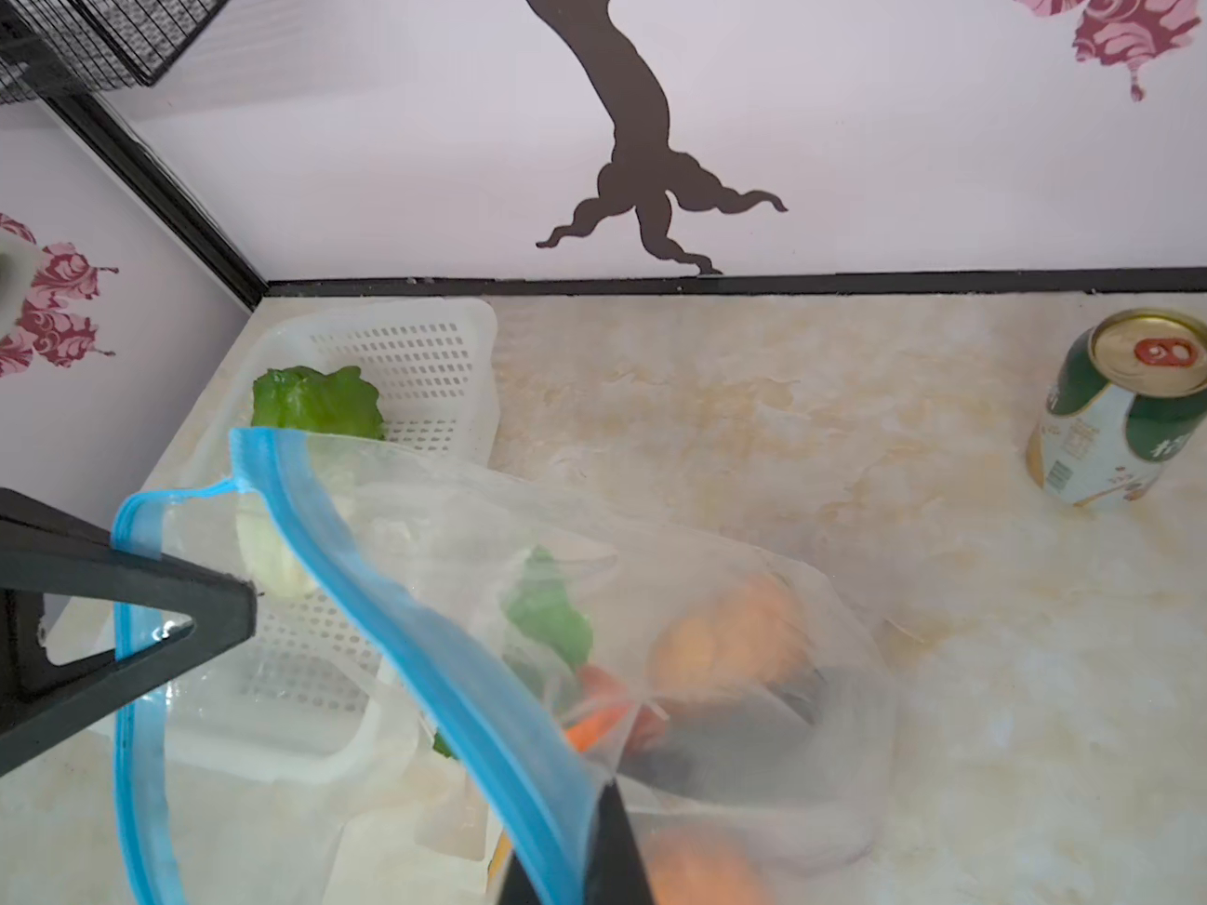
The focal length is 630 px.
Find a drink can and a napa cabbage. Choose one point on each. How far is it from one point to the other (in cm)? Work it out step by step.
Drink can: at (1121, 406), depth ≈ 32.0 cm
Napa cabbage: at (315, 402), depth ≈ 51.8 cm
Difference across the image ≈ 49.4 cm
Depth difference = 51.8 - 32.0 = 19.8 cm
Distance = √(difference across the image² + depth difference²) = √(49.4² + 19.8²) = 53.2 cm
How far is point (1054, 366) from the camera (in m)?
0.450
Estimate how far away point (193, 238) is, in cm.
79.9
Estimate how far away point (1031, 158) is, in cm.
46.3
